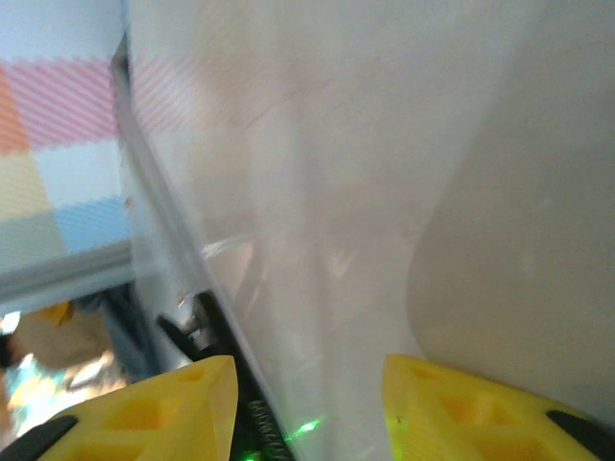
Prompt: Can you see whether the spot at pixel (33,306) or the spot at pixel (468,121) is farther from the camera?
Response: The spot at pixel (33,306)

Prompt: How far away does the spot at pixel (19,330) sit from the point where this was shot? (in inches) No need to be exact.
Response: 76 inches

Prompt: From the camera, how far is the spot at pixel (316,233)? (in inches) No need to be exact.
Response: 4 inches

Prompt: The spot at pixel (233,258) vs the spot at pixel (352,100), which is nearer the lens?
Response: The spot at pixel (352,100)

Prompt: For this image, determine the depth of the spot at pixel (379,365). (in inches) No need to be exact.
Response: 4 inches

